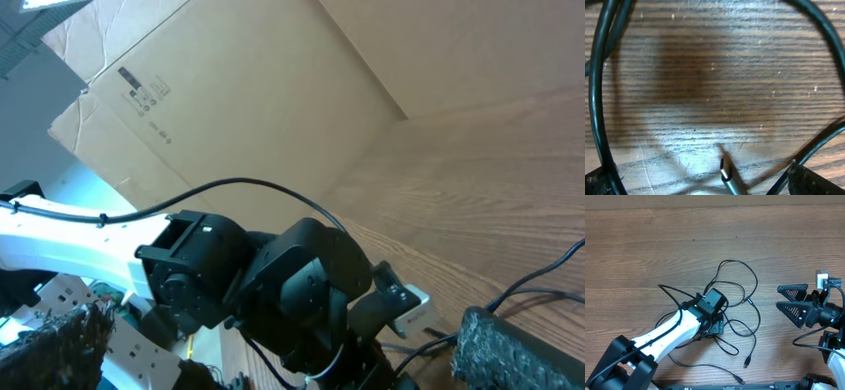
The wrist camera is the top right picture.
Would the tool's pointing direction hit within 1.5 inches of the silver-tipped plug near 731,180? yes
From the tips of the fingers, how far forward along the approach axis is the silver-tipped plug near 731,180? 13 millimetres or so.
